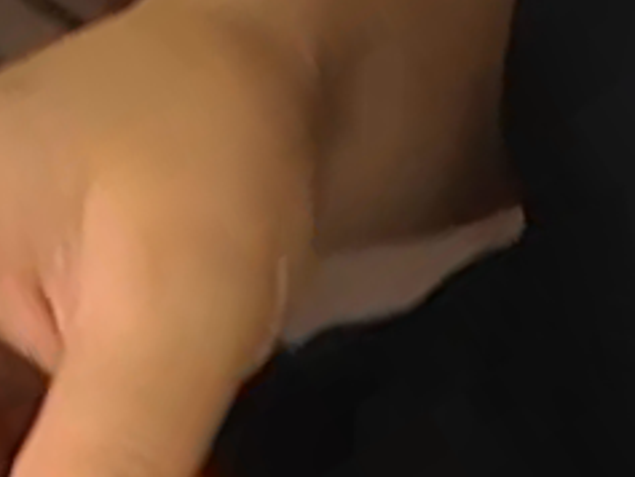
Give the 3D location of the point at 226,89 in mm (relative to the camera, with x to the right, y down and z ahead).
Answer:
(-13, -21, 223)

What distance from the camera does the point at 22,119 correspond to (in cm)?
20.8

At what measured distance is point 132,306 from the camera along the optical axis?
0.192 metres

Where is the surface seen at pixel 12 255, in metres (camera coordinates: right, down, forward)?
(-0.040, 0.002, 0.199)

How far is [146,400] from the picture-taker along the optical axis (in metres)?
0.187

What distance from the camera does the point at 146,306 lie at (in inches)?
7.56

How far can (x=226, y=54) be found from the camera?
234 millimetres

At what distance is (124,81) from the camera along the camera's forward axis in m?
0.224

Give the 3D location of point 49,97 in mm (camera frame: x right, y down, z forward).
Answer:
(-37, -20, 216)

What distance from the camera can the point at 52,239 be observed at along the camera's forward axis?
0.661 ft

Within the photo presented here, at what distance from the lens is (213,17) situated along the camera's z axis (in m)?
0.246

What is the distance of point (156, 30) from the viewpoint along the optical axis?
0.788 ft
